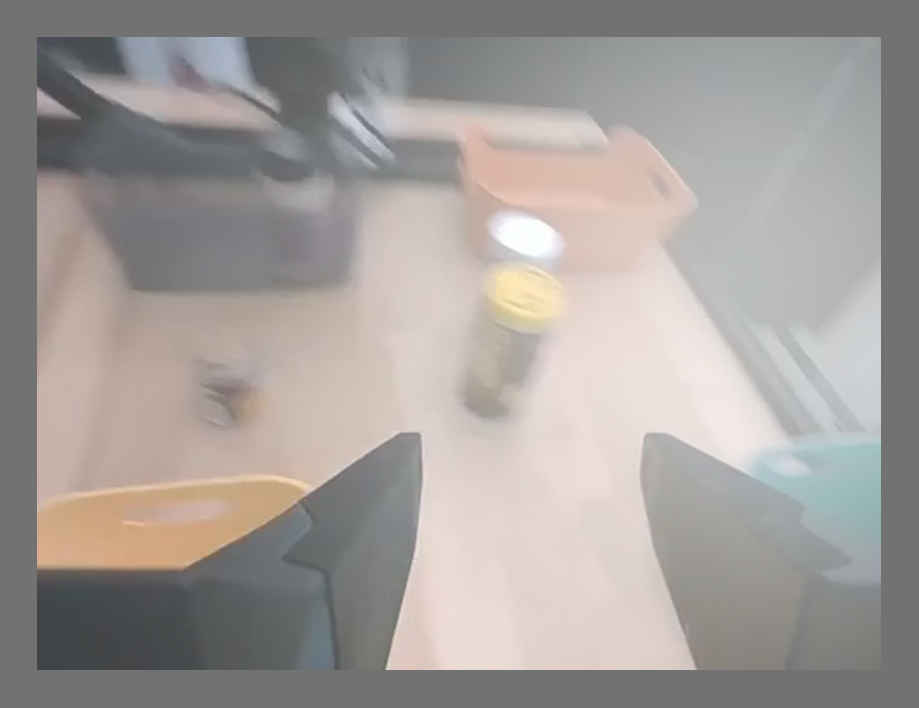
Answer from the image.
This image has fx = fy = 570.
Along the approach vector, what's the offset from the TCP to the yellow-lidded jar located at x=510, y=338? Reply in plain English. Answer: The forward offset of the yellow-lidded jar located at x=510, y=338 from the gripper's fingertips along the gripper's pointing direction is 9.2 inches.
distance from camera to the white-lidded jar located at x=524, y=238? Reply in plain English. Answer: The range from the camera to the white-lidded jar located at x=524, y=238 is 15.1 inches.
